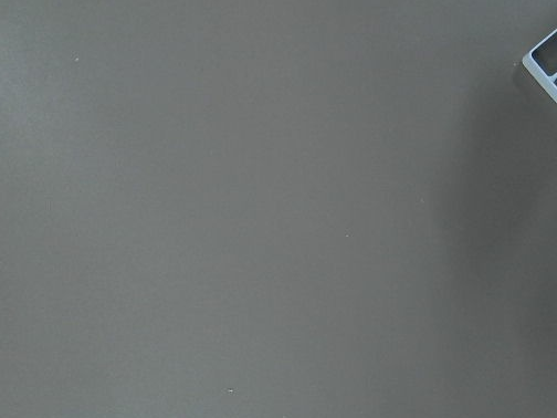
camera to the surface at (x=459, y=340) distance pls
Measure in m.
The camera is 0.391 m from the surface at (x=459, y=340).
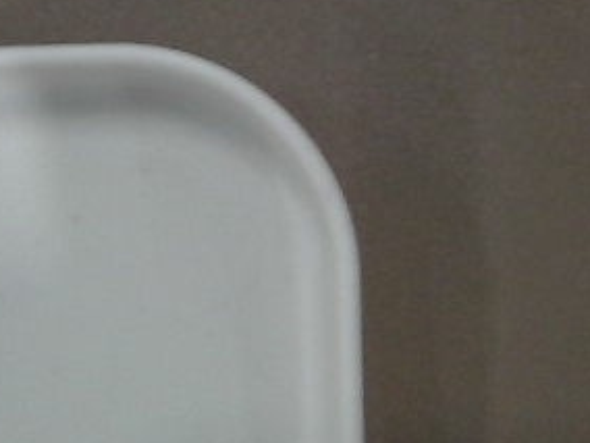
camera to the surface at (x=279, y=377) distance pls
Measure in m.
The camera is 0.156 m from the surface at (x=279, y=377).
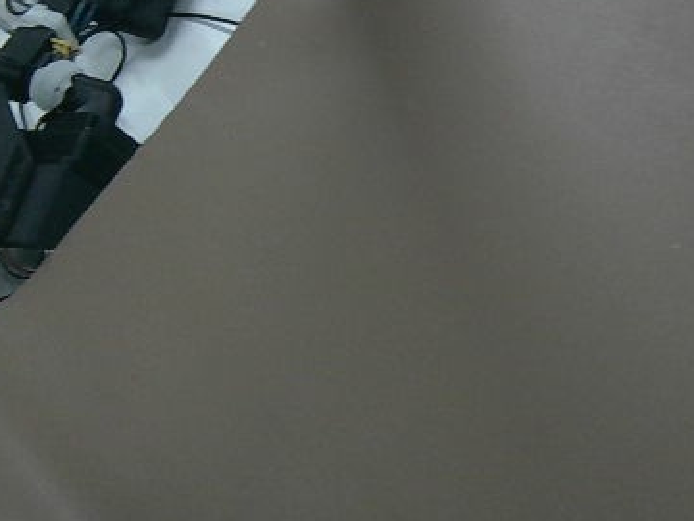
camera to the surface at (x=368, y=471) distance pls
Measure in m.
The camera is 0.416 m from the surface at (x=368, y=471).
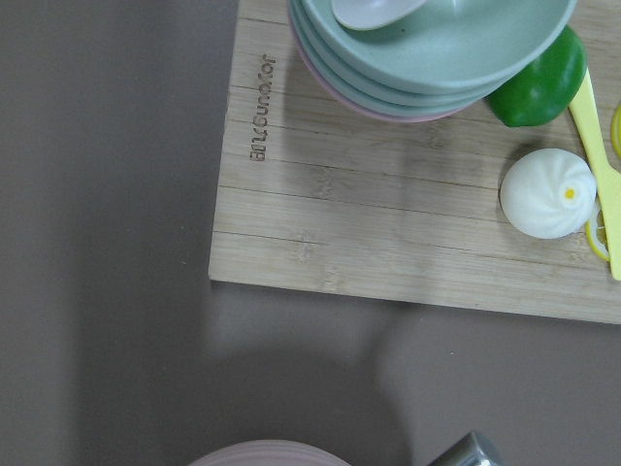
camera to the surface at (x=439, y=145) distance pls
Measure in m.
The camera is 0.309 m from the surface at (x=439, y=145).
